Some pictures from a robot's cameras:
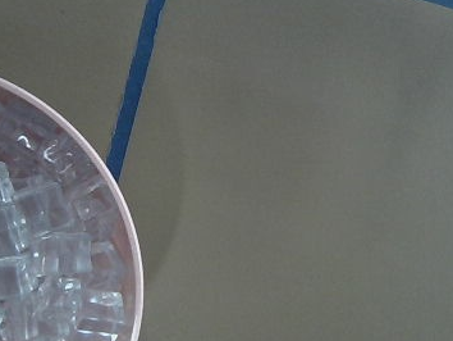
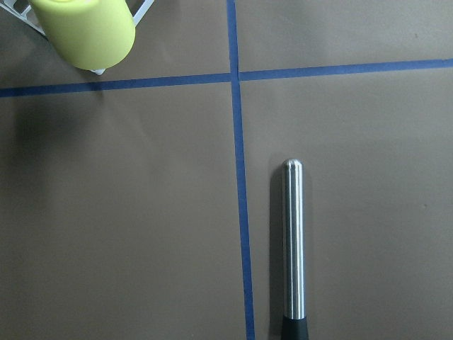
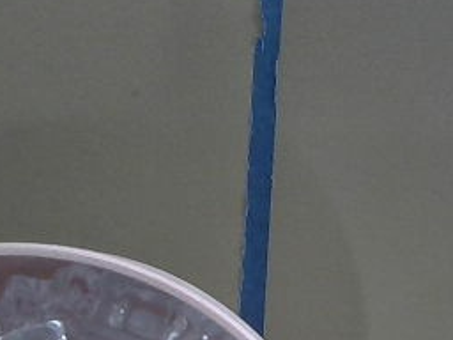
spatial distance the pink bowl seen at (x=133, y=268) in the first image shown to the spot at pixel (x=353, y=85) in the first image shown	17.5 cm
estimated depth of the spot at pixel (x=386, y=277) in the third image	32.0 cm
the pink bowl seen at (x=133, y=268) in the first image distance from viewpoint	27.4 cm
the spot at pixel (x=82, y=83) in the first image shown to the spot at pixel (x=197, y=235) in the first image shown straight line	11.3 cm
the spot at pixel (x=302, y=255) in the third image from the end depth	36.3 cm
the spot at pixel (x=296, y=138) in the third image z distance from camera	32.2 cm
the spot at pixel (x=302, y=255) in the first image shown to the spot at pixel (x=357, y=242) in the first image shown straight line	3.5 cm
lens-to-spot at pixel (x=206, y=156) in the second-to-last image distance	37.2 cm
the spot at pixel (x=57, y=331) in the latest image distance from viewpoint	28.0 cm
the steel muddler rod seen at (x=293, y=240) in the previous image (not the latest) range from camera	36.7 cm
